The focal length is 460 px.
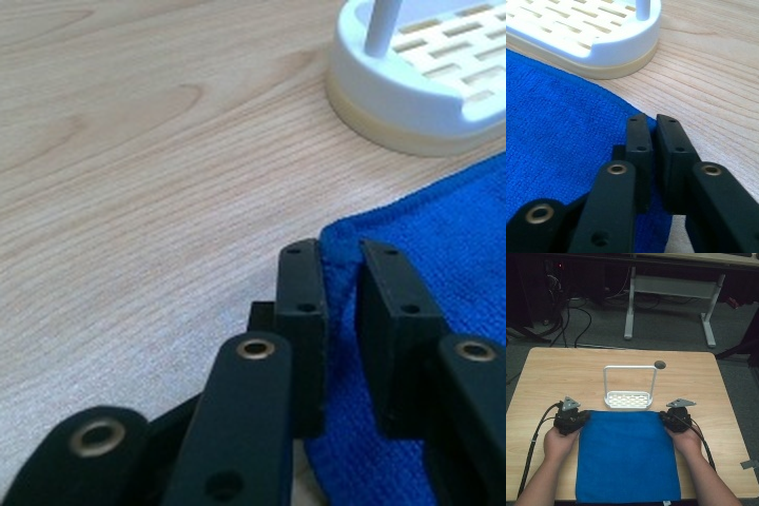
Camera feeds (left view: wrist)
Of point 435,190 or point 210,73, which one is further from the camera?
point 210,73

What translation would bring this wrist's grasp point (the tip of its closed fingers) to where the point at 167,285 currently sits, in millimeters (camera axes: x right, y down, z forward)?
(-42, 1, 12)

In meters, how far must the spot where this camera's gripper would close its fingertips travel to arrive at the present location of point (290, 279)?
0.028

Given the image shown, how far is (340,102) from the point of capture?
0.159 m

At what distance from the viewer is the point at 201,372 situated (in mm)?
111

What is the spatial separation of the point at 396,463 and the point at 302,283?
3.8 cm

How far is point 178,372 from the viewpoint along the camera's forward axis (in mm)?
111

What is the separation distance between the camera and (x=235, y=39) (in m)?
0.189

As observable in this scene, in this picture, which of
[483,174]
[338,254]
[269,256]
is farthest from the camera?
[483,174]

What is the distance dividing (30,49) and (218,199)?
101 mm

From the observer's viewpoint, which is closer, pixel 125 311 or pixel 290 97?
pixel 125 311

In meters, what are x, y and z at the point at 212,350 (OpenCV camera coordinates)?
(-0.010, 0.024, 0.114)

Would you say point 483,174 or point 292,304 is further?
point 483,174

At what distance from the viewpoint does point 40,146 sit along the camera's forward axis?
150 mm

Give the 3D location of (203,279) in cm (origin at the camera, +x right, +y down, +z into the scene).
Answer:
(-1.3, 0.7, 12.5)

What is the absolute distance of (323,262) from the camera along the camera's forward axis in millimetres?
101

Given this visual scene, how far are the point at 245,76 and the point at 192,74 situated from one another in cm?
2.0

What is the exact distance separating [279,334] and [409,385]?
23 mm

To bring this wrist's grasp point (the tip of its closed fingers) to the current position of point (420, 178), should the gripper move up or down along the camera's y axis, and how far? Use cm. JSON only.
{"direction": "up", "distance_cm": 3.3}

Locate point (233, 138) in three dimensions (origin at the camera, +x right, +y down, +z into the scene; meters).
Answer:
(-0.006, -0.039, 0.156)

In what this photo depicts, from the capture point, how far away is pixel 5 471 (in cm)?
9.8

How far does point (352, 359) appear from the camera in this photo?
0.310ft

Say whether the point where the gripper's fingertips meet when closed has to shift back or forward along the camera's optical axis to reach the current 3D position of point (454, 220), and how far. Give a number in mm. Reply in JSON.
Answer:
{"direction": "forward", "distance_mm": 21}

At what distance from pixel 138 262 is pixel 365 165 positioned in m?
0.080

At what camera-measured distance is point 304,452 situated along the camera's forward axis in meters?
0.086

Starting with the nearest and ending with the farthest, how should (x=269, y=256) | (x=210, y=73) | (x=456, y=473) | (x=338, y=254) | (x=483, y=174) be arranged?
(x=456, y=473), (x=338, y=254), (x=269, y=256), (x=483, y=174), (x=210, y=73)

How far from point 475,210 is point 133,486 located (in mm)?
127
